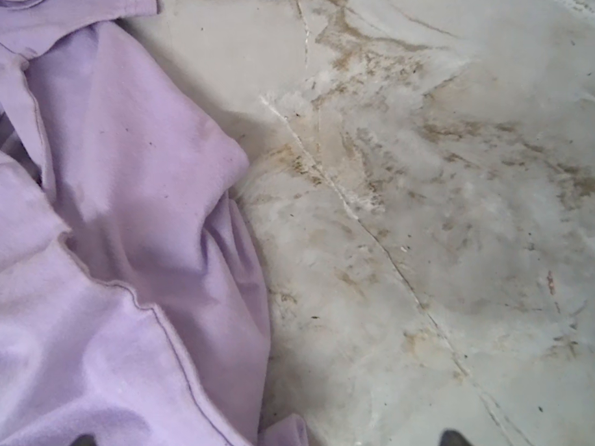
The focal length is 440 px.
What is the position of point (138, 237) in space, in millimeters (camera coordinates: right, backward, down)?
(-84, -223, 7)

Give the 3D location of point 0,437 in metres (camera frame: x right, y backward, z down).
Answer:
(-0.140, -0.199, 0.094)

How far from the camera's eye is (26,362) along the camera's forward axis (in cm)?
19.8

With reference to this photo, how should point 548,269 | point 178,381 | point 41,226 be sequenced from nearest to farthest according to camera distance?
point 178,381 < point 548,269 < point 41,226

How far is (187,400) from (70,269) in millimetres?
83

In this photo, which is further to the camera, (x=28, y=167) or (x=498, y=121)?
(x=28, y=167)

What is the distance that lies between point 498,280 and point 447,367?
4.3 cm

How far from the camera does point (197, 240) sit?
0.21 meters

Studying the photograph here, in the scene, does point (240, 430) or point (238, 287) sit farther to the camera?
point (238, 287)

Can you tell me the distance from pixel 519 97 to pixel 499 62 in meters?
0.02

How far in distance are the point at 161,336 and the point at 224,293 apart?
1.43 inches

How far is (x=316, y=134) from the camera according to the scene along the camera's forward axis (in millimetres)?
234

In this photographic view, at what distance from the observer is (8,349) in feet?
0.67

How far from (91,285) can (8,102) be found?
0.458 ft

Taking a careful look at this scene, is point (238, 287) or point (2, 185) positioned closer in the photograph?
point (238, 287)

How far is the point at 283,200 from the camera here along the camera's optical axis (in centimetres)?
23.0

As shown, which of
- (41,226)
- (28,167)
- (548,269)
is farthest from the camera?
(28,167)

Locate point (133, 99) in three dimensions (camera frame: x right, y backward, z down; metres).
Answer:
(-0.095, -0.243, -0.067)

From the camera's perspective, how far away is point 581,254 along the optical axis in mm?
198

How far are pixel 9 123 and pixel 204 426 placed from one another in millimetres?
230

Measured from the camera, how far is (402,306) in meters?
0.21

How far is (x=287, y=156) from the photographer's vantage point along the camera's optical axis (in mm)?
235

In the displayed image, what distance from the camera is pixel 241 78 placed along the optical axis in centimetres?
25.1
